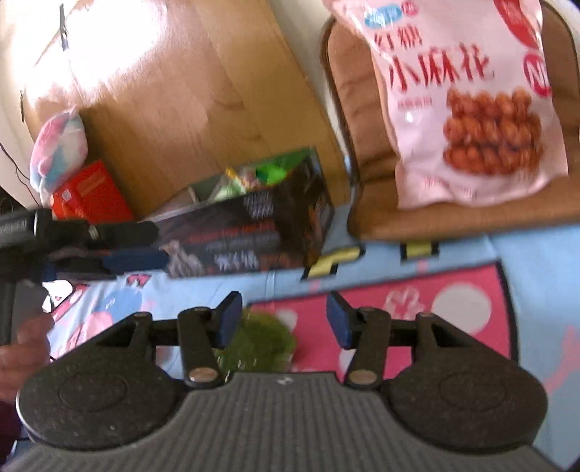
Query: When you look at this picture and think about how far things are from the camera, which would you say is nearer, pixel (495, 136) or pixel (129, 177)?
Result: Pixel (495, 136).
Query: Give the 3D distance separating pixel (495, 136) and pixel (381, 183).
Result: Roughly 6.4 inches.
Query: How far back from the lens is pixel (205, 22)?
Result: Roughly 9.8 inches.
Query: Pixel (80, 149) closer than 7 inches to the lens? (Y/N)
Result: N.
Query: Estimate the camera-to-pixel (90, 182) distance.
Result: Roughly 15.7 inches.
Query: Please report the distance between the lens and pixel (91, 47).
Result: Roughly 11.8 inches.
